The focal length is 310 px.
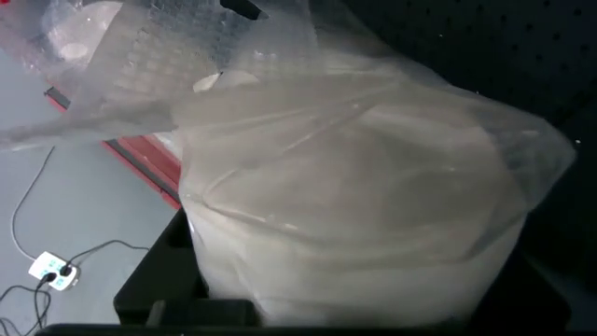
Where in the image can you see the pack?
[354,215]

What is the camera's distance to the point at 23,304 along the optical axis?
3.847 feet

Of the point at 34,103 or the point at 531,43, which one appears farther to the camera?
the point at 34,103

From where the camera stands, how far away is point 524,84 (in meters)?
0.319

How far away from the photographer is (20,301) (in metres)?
1.171

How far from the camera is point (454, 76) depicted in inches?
14.47

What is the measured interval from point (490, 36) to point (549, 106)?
95mm

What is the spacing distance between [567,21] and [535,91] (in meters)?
0.073

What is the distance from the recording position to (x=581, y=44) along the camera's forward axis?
265 mm

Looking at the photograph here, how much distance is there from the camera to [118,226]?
1.345 metres

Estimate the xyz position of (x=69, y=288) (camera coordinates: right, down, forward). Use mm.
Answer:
(-937, 496, 1223)

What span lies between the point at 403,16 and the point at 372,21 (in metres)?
0.044

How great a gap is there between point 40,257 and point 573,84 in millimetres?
1676

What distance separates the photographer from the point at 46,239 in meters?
1.262

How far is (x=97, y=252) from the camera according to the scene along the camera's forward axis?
128.9 centimetres

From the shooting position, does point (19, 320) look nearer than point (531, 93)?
No

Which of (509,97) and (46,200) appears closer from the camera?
(509,97)

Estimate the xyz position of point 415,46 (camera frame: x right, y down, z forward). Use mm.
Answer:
(142, -148, 375)
